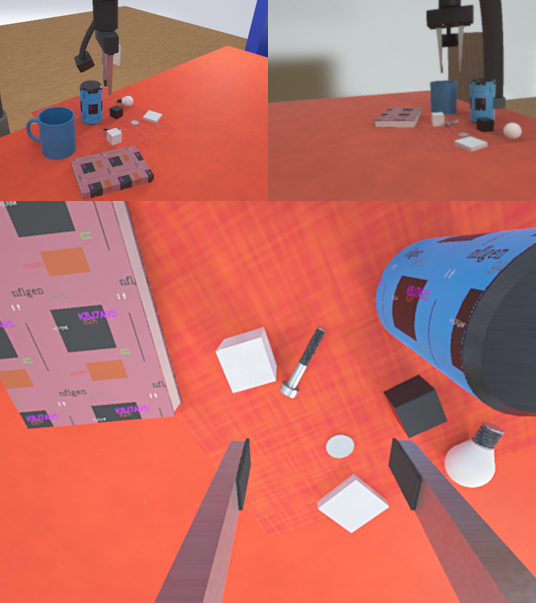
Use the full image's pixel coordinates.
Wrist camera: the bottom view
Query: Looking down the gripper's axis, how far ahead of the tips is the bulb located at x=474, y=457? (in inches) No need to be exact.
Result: 5in
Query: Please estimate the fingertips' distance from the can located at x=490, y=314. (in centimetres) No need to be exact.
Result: 7cm
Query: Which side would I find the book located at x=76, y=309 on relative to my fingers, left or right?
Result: Left
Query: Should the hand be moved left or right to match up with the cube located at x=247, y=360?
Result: Left
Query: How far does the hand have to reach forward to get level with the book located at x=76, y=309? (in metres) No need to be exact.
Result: 0.12m
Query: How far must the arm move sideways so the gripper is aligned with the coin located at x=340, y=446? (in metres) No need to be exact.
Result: 0.04m right
